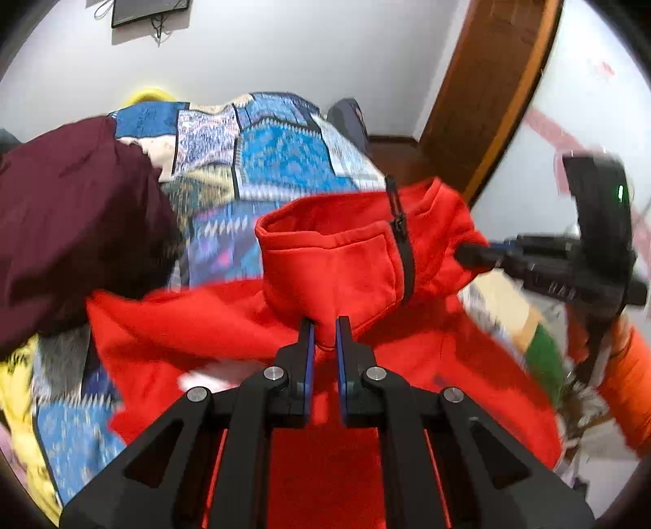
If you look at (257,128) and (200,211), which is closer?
(200,211)

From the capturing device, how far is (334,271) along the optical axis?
0.392ft

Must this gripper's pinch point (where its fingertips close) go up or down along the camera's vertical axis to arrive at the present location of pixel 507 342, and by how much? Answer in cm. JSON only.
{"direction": "down", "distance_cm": 8.7}

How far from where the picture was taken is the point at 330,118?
1370 mm

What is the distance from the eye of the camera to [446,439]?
0.052 meters

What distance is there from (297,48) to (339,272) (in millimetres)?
1487

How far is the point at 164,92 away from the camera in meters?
0.847

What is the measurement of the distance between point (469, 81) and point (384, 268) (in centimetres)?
205.1

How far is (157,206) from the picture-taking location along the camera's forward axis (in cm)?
21.1

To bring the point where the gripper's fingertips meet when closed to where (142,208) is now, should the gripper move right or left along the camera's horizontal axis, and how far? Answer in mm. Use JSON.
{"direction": "left", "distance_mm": 175}

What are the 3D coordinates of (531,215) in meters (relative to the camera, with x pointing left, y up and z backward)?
(-0.943, 0.216, -0.845)

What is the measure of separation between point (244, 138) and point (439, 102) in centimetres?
190.5

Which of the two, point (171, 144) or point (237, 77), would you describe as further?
point (237, 77)

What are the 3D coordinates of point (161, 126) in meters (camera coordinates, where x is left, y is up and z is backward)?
(0.387, 0.319, -0.428)

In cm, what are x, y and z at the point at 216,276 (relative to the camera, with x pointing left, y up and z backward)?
(12.3, -1.6, -26.2)

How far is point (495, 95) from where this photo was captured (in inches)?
44.60

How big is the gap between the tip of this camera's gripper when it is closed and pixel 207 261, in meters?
0.202

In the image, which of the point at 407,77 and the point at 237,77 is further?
the point at 407,77

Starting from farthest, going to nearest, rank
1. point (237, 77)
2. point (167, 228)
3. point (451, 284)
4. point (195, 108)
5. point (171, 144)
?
point (237, 77) → point (195, 108) → point (171, 144) → point (167, 228) → point (451, 284)

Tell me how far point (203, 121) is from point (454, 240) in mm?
633

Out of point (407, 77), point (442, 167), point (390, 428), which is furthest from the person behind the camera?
point (442, 167)

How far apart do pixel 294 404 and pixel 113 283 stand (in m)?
0.229

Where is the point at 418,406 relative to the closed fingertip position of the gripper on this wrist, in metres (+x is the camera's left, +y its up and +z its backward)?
(-0.029, -0.010, 0.065)

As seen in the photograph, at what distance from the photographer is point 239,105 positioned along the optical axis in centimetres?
54.5

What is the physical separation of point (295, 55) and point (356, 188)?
114.5cm

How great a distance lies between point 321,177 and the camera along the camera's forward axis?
510mm

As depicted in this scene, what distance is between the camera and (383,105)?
158.0 cm
